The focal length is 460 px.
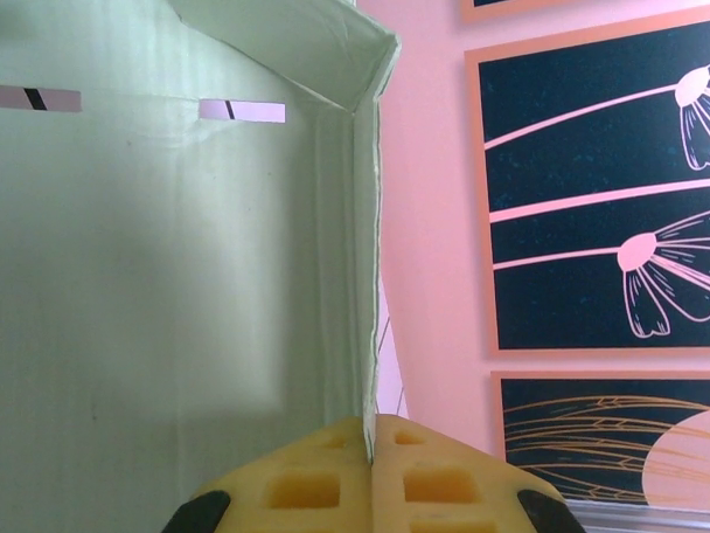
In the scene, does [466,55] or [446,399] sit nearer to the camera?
[466,55]

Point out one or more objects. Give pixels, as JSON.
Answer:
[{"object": "green wall", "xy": [161, 278]}]

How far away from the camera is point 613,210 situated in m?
0.428

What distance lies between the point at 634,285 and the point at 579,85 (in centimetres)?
20.6

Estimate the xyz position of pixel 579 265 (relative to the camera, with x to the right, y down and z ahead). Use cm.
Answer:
(22.6, -0.1, 46.0)

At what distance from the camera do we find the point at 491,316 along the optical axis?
0.510m

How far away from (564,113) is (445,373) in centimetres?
31.5

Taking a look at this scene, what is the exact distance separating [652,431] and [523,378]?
16.4 centimetres

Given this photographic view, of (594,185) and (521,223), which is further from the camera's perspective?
(521,223)

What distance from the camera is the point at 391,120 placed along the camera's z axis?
17.02 inches

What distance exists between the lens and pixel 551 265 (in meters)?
0.467

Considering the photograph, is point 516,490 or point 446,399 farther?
point 446,399

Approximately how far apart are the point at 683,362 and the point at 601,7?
1.200ft

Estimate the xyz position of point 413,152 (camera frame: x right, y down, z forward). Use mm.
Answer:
(56, -109, 442)

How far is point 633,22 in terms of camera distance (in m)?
0.360

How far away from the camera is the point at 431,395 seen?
57.8cm

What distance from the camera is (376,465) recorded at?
0.069 m

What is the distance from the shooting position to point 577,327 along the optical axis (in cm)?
49.3
